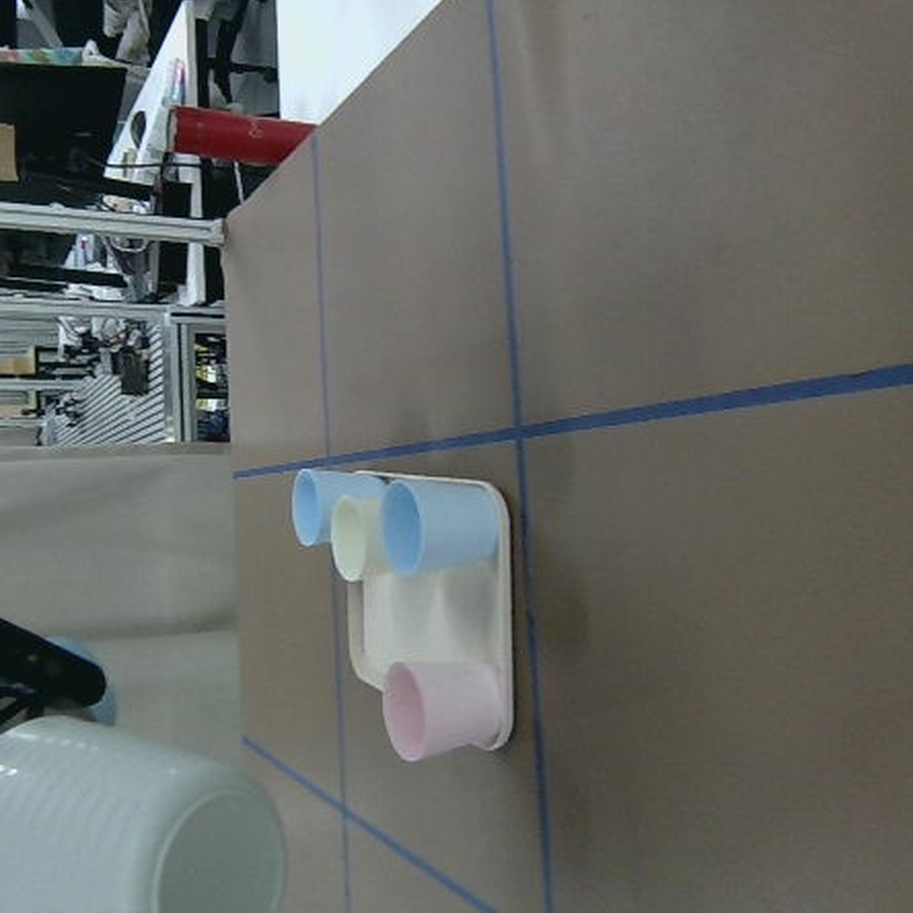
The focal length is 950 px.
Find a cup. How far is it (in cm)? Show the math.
Position in the image: (441, 706)
Opposite edges: (383, 711), (502, 711)
Apparent size = 502 − 383 = 119 px
Real size ≈ 9.7 cm
Depth = focal length × real size / apparent size = 950 × 9.7 / 119 = 77.4 cm
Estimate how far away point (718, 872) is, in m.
0.559
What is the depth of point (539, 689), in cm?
72.6
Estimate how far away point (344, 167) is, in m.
1.068
